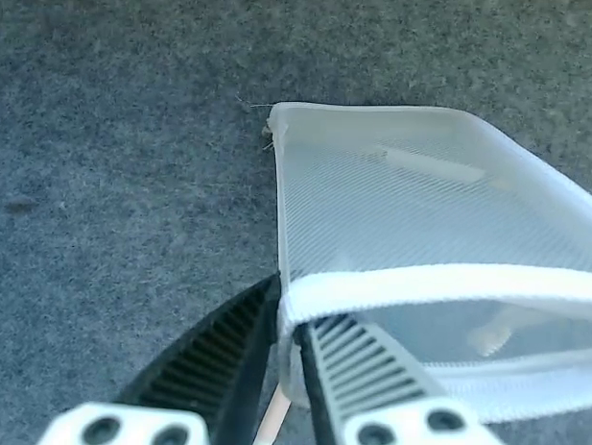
Question: Camera distance of the spot at 266,27? In centimeters, please.
Answer: 30.5 centimetres

Question: Determine whether the spot at 61,67 is positioned at a distance of less than 60 centimetres from the camera.
Answer: yes

Question: closer to camera: the spot at 291,315 or the spot at 488,83?
Answer: the spot at 291,315

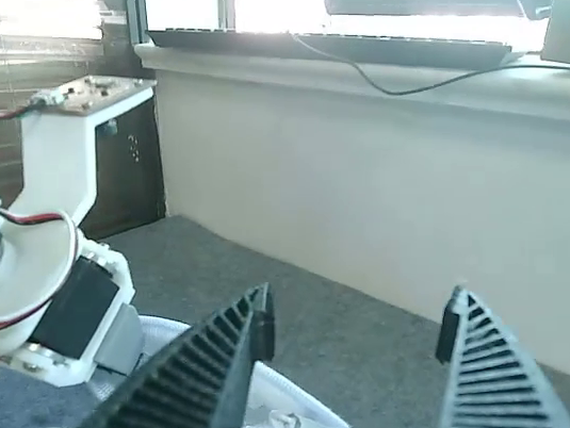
Question: Camera distance of the spot at 347,14? In centimeters, please.
Answer: 96.1 centimetres

Question: Determine whether the spot at 569,228 is positioned at a distance of less than 30 centimetres from the camera.
Answer: no

Question: closer to camera: the spot at 388,132 or the spot at 117,67?
Answer: the spot at 388,132

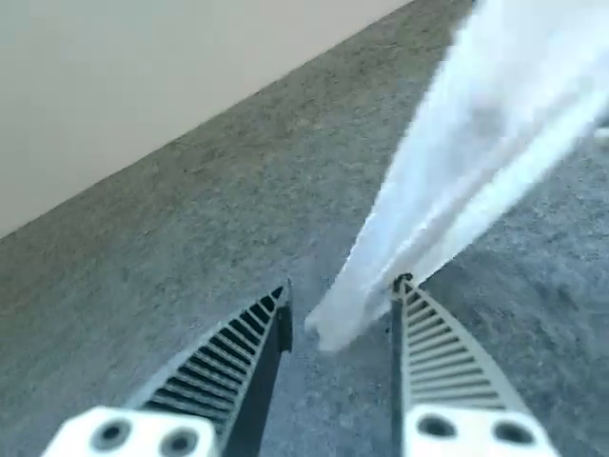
Question: Camera distance of the spot at 411,328? In centimeters, please.
Answer: 10.3 centimetres

Question: Determine whether the spot at 251,141 is positioned at a distance of less than 20 centimetres from the camera.
Answer: no

Question: closer to camera: the spot at 422,51 or the spot at 485,425?
Answer: the spot at 485,425

